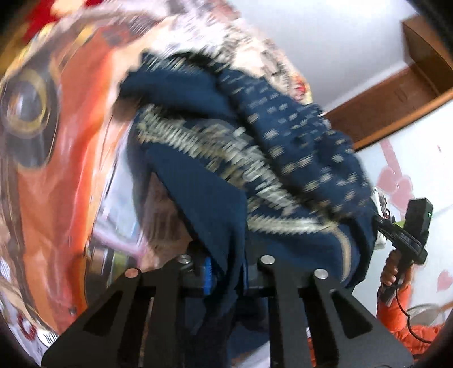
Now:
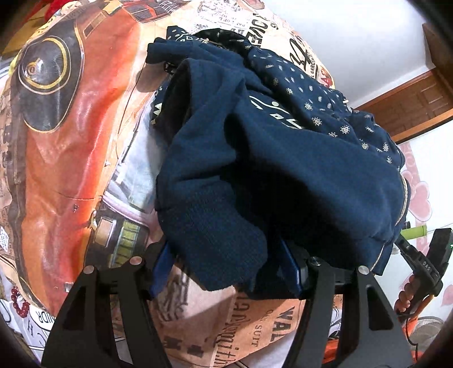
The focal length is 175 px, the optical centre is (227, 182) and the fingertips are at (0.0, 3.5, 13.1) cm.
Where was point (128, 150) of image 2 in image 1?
[110, 184]
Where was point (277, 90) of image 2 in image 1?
[243, 116]
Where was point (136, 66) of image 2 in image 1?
[110, 98]
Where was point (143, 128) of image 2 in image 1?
[122, 161]
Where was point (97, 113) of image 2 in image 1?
[78, 149]
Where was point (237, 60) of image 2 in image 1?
[207, 85]
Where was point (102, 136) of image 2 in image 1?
[85, 171]
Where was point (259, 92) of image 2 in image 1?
[224, 120]
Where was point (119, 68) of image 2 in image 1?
[94, 102]
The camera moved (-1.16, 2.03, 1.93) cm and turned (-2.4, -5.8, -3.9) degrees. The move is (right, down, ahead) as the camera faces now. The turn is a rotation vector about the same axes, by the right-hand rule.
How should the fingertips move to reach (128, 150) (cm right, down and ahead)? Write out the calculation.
Same point in image 1: (110, 184)
Lens distortion: too large to triangulate
Depth by eye ≈ 15.7 cm
Right of the camera ≈ -10.1 cm
Down from the camera ≈ -3.3 cm
From the fingertips = (right, down, depth) − fingertips = (-10.1, -3.3, 15.7) − (0.0, 3.5, 13.1) = (-10.1, -6.8, 2.6) cm
Would closing now pinch that exact spot? no
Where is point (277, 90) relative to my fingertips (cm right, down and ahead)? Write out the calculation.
Same point in image 1: (243, 116)
Lens distortion: too large to triangulate
Depth by eye ≈ 17.9 cm
Right of the camera ≈ 6.0 cm
Down from the camera ≈ -10.9 cm
From the fingertips = (right, down, depth) − fingertips = (6.0, -10.9, 17.9) − (0.0, 3.5, 13.1) = (6.0, -14.4, 4.8) cm
Would closing now pinch that exact spot? no
